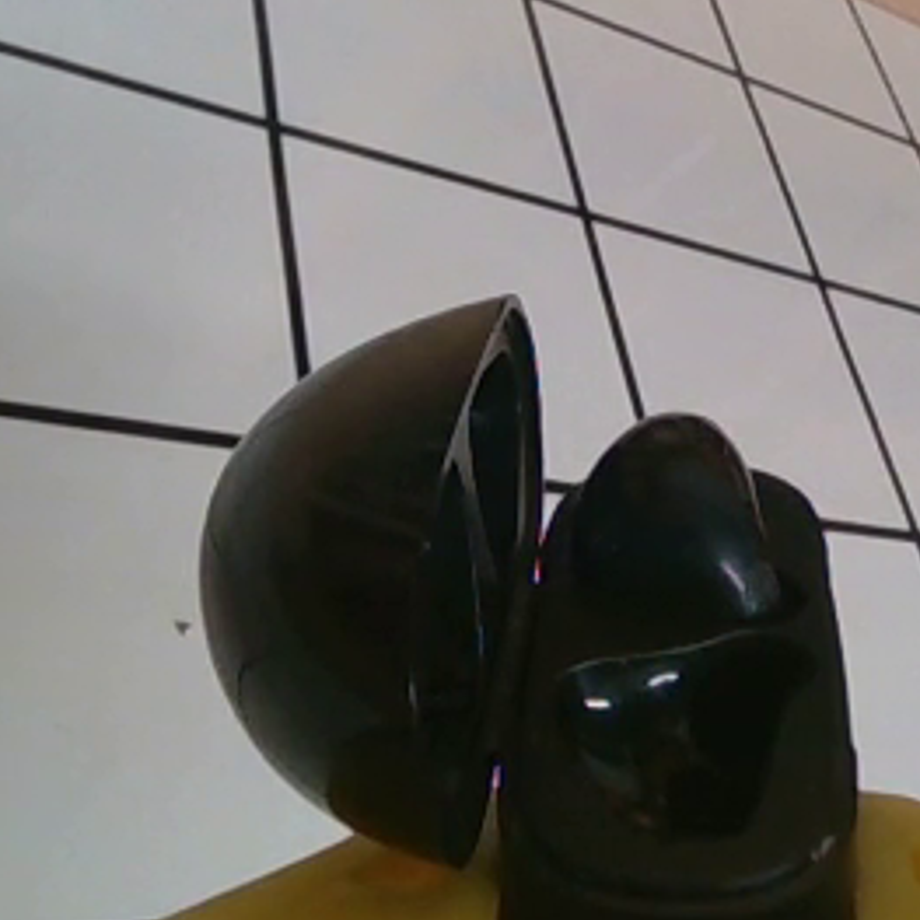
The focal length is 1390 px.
I'd like the distance from the camera to the glossy black charging case at [634, 666]. [millimeters] Number only. 79
the lid at [369, 533] how wide
[millimeters] Number only. 20
